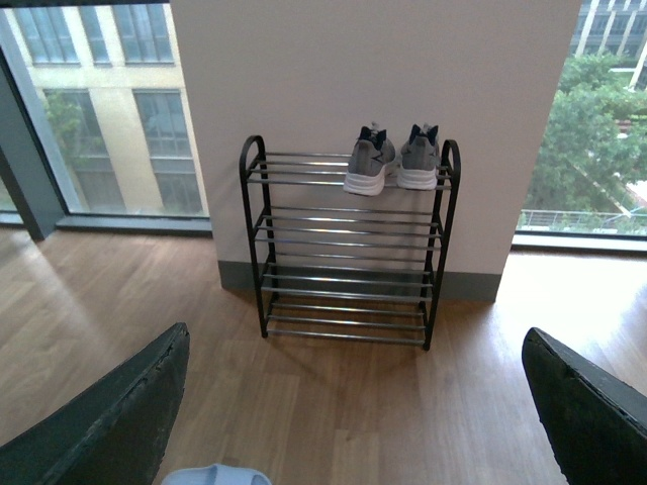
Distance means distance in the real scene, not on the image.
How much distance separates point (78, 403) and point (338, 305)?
3.945 feet

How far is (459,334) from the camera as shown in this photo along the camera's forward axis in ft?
3.800

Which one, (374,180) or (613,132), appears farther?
(613,132)

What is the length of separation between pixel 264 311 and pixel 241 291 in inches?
6.51

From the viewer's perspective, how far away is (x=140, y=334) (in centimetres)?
119.2

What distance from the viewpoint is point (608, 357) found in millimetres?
1090

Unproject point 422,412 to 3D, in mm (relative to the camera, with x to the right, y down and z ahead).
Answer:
(234, 394, 954)

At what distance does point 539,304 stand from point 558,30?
791 millimetres

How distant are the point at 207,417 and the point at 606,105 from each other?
1.464 metres

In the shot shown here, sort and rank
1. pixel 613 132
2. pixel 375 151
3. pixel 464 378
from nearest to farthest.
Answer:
pixel 375 151 → pixel 464 378 → pixel 613 132

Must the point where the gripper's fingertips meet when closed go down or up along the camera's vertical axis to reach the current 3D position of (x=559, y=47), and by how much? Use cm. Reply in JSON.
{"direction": "up", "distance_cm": 45.8}

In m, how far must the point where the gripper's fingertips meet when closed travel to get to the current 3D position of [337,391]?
0.957

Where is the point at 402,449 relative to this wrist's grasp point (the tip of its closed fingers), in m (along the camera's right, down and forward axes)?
(0.166, 0.423, 0.783)

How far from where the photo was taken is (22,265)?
1.522 meters

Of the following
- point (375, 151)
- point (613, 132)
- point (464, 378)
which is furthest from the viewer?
point (613, 132)

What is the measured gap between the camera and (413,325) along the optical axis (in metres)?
1.166

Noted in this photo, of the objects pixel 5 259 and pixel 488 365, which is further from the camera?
pixel 5 259

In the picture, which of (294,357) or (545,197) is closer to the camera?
(294,357)

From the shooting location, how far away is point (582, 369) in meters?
0.081

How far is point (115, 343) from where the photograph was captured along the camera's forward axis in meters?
1.170

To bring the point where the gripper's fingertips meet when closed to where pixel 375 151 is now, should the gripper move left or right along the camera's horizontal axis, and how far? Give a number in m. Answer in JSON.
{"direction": "right", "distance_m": 0.095}

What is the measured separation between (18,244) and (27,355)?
72.5 centimetres

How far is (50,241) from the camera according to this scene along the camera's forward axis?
1.659 metres

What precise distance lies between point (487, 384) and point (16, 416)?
1.169 metres

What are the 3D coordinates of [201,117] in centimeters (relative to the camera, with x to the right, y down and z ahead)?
(-32.0, -34.1, 105.2)

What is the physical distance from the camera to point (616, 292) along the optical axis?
1.322m

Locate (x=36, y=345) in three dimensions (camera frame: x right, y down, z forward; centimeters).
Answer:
(-84.7, 28.8, 117.6)
